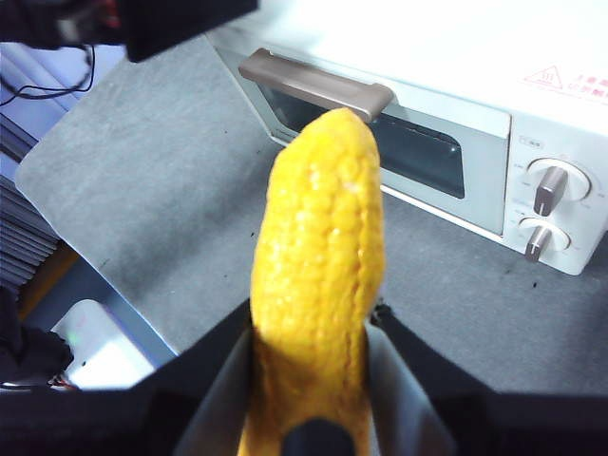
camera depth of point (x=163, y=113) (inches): 26.6
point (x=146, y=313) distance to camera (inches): 19.9
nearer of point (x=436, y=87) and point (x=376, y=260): point (x=376, y=260)
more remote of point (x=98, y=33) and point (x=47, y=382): point (x=47, y=382)
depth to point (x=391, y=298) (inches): 16.6
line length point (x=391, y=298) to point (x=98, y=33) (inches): 12.7
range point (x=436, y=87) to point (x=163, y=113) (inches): 20.6
